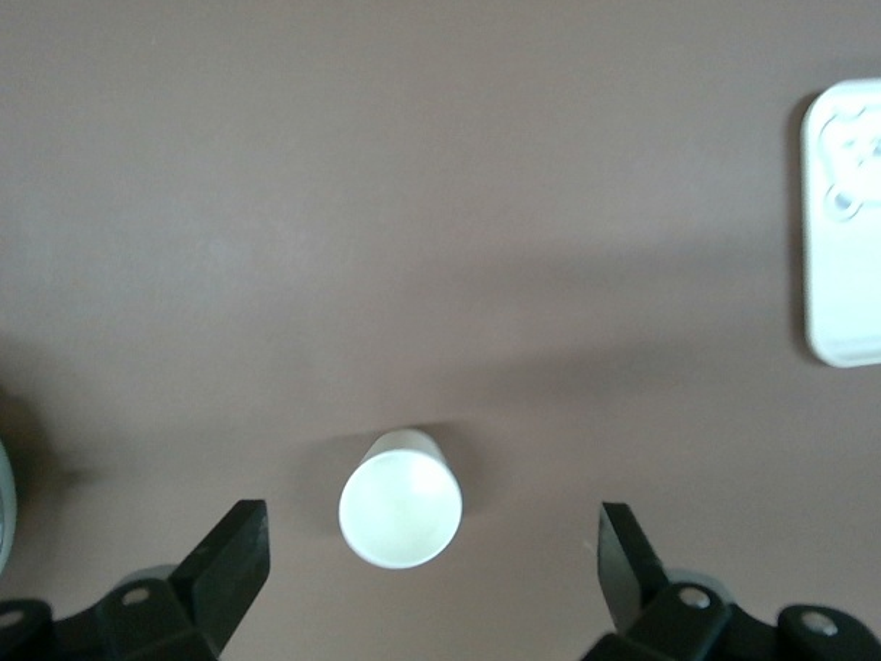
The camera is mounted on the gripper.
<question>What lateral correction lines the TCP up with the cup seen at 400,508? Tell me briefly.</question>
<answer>From here, 3.2 centimetres to the left.</answer>
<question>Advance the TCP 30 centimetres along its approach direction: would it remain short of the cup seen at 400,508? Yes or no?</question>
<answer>no</answer>
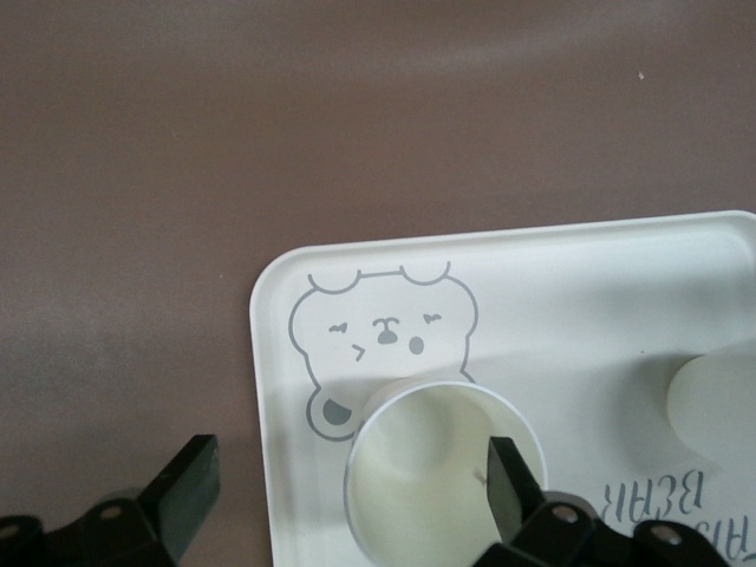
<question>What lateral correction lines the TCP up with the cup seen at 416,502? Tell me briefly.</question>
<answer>From here, 2.8 centimetres to the right.</answer>
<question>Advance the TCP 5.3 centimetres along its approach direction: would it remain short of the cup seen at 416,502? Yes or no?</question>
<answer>yes</answer>
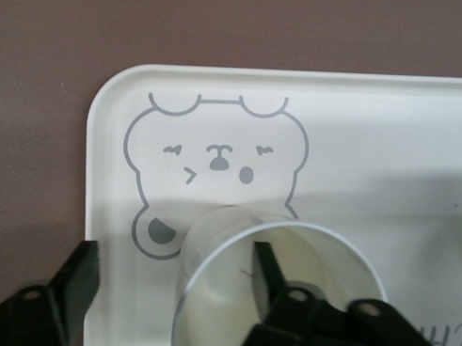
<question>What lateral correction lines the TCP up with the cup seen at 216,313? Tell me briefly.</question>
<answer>From here, 2.1 centimetres to the right.</answer>
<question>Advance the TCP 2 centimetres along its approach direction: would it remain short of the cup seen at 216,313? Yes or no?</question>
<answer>yes</answer>
